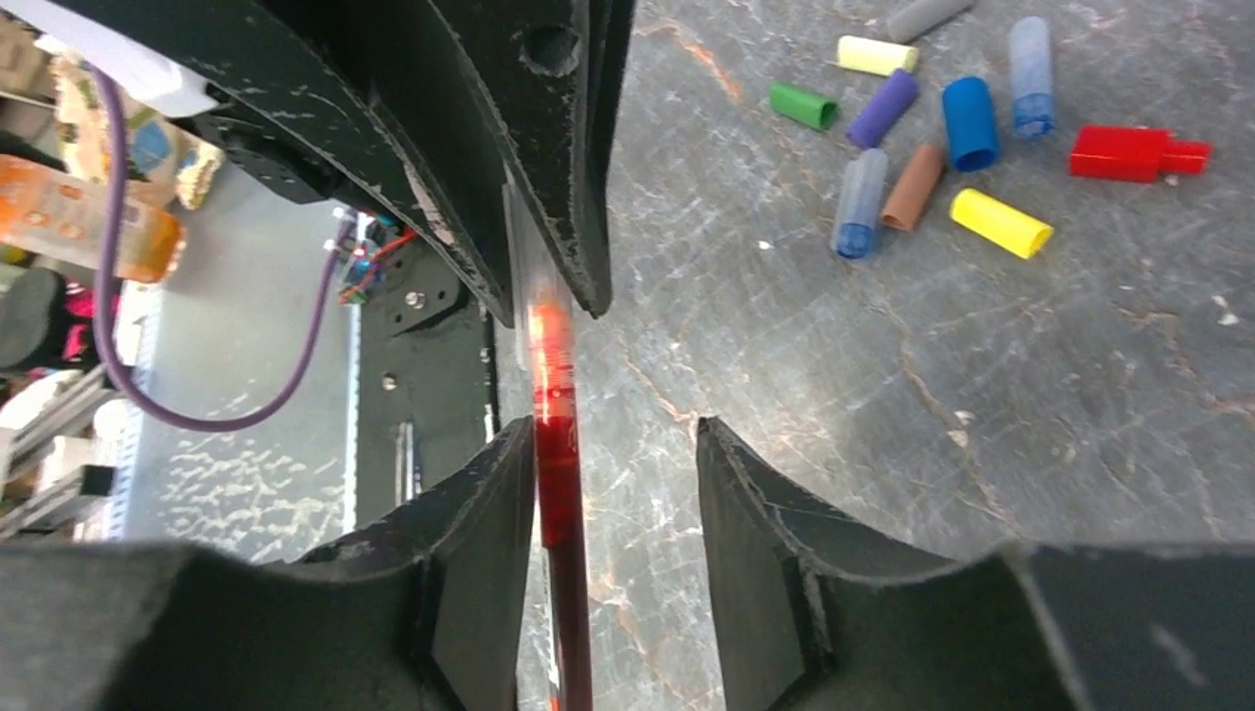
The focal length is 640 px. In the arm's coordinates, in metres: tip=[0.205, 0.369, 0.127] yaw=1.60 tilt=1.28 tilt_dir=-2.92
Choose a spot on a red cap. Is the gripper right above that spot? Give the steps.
Red cap: pixel (1118, 154)
Going straight down, the gripper lands at: (617, 429)
Offset right in the picture ≈ 0.120 m
Offset up in the picture ≈ 0.093 m
Picture right, in the arm's axes = (cos(yaw), sin(yaw)) = (cos(1.60), sin(1.60)) = (-0.029, 1.000)
Picture up, in the arm's axes = (-sin(yaw), cos(yaw)) = (-1.000, -0.029)
Move = offset right × picture right + offset up × picture up = 0.120 × (-0.029, 1.000) + 0.093 × (-1.000, -0.029) = (-0.096, 0.117) m
New position = tip + move = (0.205, 0.369) + (-0.096, 0.117) = (0.109, 0.486) m
Length of the move = √((-0.096)² + 0.117²) = 0.151 m
Lined up (within 0.02 m)? 0.151 ≥ 0.02, so no
